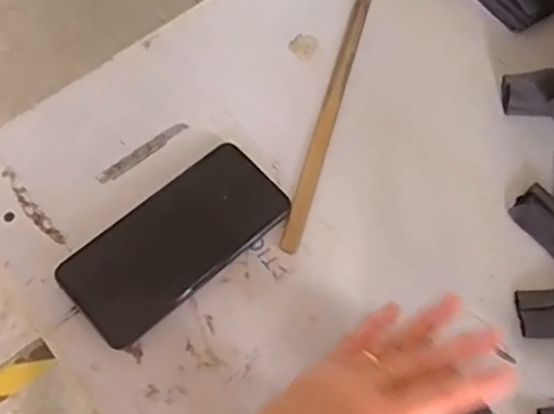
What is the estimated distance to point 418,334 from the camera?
36.2 centimetres

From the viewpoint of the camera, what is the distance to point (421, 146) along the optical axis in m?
0.524

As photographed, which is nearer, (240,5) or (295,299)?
(295,299)

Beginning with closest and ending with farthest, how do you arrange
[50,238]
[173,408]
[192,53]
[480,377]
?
[480,377], [173,408], [50,238], [192,53]

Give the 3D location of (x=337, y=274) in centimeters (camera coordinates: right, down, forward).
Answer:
(4.6, 5.1, 48.9)

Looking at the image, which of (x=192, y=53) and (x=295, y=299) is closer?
(x=295, y=299)

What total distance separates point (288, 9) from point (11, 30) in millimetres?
1250

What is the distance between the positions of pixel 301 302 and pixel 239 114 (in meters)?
0.164

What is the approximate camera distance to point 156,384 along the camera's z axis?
0.452 meters

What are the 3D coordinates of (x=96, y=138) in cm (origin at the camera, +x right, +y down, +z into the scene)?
(-14.2, -5.4, 52.4)

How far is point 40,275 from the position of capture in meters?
0.487

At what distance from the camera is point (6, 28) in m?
1.613

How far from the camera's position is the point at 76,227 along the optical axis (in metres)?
0.502

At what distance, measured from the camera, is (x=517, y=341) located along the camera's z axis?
458 mm

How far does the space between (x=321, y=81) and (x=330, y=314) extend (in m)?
0.197

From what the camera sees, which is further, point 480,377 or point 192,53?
point 192,53

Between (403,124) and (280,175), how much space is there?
110 mm

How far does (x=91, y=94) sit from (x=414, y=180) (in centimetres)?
26.9

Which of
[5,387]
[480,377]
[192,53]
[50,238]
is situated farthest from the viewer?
[5,387]

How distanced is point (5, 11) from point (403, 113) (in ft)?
4.571

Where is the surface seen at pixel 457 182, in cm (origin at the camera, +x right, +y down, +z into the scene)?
(14.2, -1.9, 51.1)

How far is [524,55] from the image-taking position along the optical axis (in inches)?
21.69

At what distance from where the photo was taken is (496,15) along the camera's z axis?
0.566 metres
